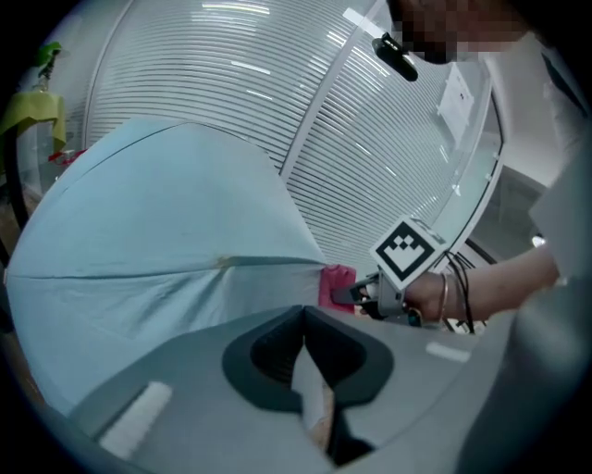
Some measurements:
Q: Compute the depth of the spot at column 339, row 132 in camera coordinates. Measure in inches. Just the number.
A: 18.8
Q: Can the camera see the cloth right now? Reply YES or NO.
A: YES
